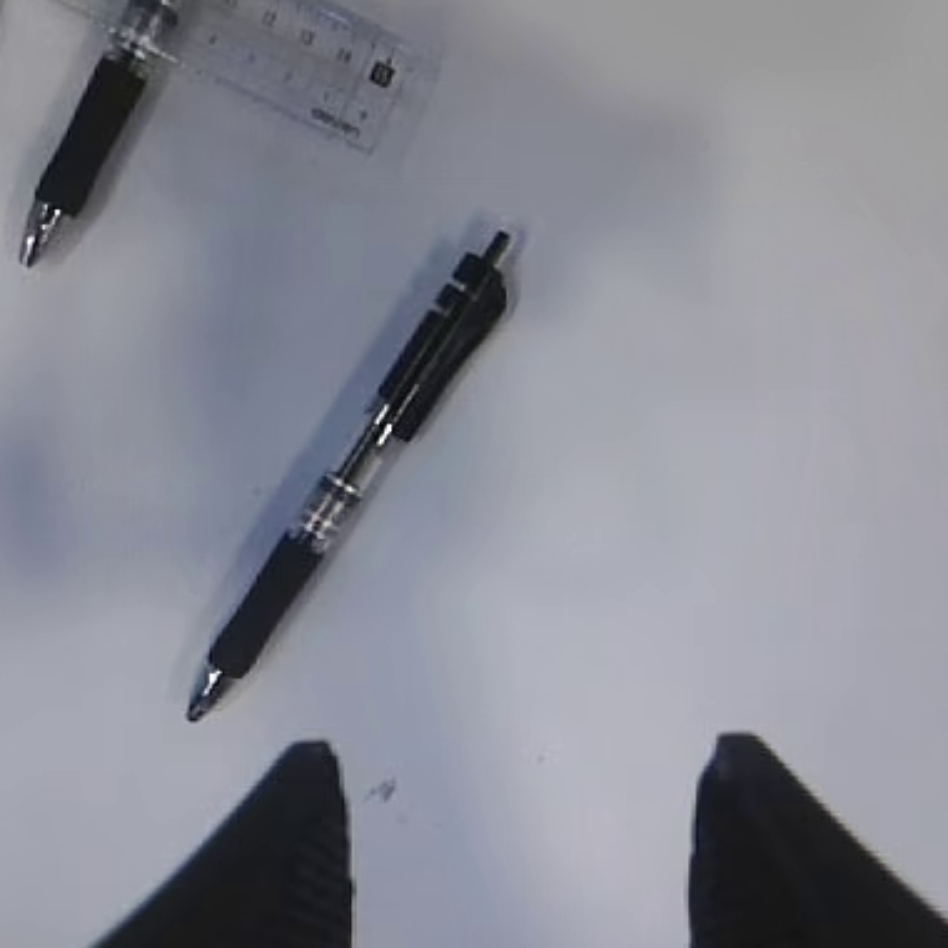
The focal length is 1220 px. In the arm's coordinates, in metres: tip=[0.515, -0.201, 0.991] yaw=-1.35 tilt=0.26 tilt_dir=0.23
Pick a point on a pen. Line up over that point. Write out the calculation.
Pen: pixel (475, 300)
Spot straight below the gripper: (501, 483)
Offset right in the picture ≈ -0.006 m
Offset up in the picture ≈ 0.046 m
Picture right, in the arm's axes = (cos(yaw), sin(yaw)) = (cos(-1.35), sin(-1.35)) = (0.219, -0.976)
Picture up, in the arm's axes = (-sin(yaw), cos(yaw)) = (0.976, 0.219)
Move = offset right × picture right + offset up × picture up = -0.006 × (0.219, -0.976) + 0.046 × (0.976, 0.219) = (0.044, 0.016) m
Target = tip + move = (0.515, -0.201) + (0.044, 0.016) = (0.559, -0.185) m
Distance to move = √(0.044² + 0.016²) = 0.047 m
Already lined up (within 0.02 m)? 0.047 ≥ 0.02, so no
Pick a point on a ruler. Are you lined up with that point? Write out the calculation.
Ruler: pixel (258, 33)
Spot straight below the gripper: (501, 483)
Offset right in the picture ≈ -0.059 m
Offset up in the picture ≈ 0.111 m
Picture right, in the arm's axes = (cos(yaw), sin(yaw)) = (cos(-1.35), sin(-1.35)) = (0.219, -0.976)
Picture up, in the arm's axes = (-sin(yaw), cos(yaw)) = (0.976, 0.219)
Move = offset right × picture right + offset up × picture up = -0.059 × (0.219, -0.976) + 0.111 × (0.976, 0.219) = (0.095, 0.082) m
Target = tip + move = (0.515, -0.201) + (0.095, 0.082) = (0.610, -0.119) m
Distance to move = √(0.095² + 0.082²) = 0.125 m
Lined up (within 0.02 m)? 0.125 ≥ 0.02, so no
